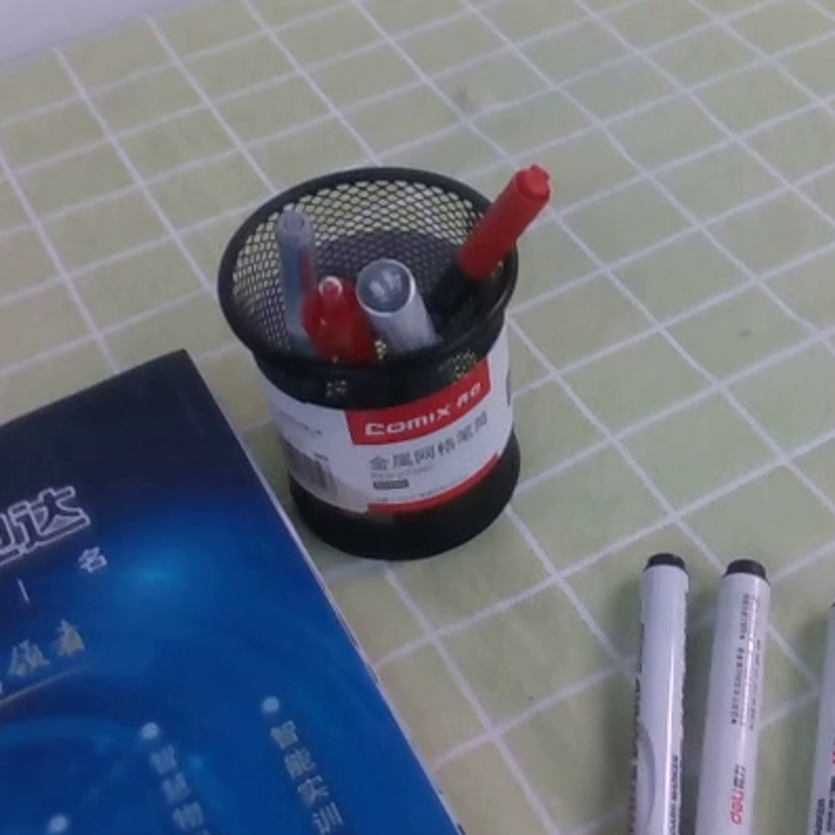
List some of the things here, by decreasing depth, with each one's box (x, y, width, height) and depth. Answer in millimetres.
- black mesh pen holder: [218, 168, 302, 392], 392 mm
- red pen: [302, 275, 76, 90], 355 mm
- red pen: [428, 166, 124, 157], 355 mm
- white marker pen: [355, 258, 83, 97], 322 mm

